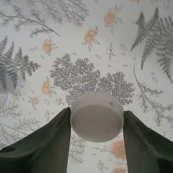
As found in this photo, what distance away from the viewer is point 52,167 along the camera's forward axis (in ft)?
0.298

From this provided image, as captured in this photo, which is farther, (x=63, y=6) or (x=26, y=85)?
(x=26, y=85)

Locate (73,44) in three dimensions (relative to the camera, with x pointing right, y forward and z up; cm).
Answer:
(-1.7, 27.2, 5.7)

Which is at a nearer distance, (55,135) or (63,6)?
(55,135)

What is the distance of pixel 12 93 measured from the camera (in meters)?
0.304

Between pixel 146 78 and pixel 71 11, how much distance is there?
13.4 cm

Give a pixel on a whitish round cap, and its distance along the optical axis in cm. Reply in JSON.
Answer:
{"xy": [97, 116], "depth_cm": 14.1}

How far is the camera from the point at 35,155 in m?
0.068

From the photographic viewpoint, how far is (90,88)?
277mm

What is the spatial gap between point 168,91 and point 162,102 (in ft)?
0.053

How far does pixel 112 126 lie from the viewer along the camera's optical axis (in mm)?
145

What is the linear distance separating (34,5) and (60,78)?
105mm

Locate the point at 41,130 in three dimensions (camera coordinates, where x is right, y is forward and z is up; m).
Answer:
(-0.023, 0.102, -0.022)

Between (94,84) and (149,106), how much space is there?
0.082 meters

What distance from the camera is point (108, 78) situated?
0.882 feet

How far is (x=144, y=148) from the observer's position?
0.258ft

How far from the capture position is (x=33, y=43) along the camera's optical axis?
11.19 inches

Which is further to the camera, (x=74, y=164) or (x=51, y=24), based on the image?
(x=74, y=164)
